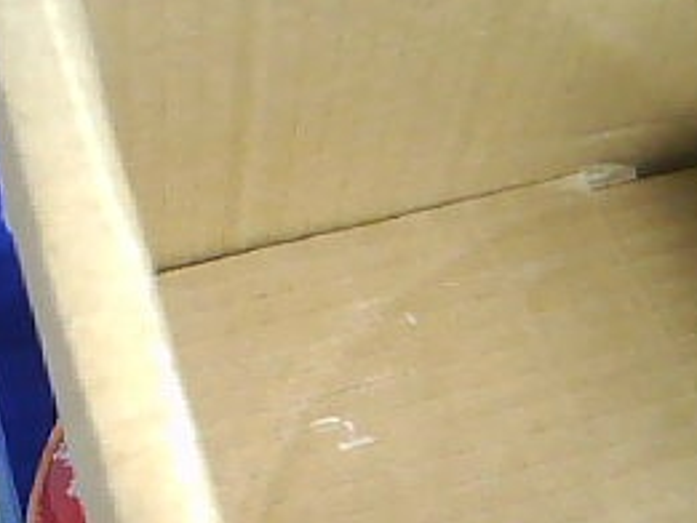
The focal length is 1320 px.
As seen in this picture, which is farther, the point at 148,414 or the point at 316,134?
the point at 316,134

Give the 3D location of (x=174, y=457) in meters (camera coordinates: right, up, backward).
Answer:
(-0.014, -0.016, -0.108)

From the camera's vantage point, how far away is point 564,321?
0.350 meters

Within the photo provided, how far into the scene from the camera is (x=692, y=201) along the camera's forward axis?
378 mm

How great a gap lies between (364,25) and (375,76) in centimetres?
1.8

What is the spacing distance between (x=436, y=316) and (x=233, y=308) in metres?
0.053

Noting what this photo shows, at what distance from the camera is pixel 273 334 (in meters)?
0.346

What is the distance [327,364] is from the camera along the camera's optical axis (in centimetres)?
34.1

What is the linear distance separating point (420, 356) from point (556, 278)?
1.73 inches

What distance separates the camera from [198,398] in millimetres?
358

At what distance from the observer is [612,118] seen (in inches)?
13.81

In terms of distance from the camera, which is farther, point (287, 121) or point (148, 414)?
point (287, 121)

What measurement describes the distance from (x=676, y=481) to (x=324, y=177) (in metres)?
0.113

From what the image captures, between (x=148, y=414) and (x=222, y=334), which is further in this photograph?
(x=222, y=334)

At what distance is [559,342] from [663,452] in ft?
0.121

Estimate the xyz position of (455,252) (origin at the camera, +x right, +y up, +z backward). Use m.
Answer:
(0.028, 0.002, -0.356)

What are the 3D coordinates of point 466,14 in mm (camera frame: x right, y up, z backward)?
(25, 53, -294)

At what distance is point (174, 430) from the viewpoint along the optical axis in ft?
0.359

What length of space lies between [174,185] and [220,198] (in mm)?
12

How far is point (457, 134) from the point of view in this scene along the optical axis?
1.092 ft

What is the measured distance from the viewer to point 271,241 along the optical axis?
13.83 inches
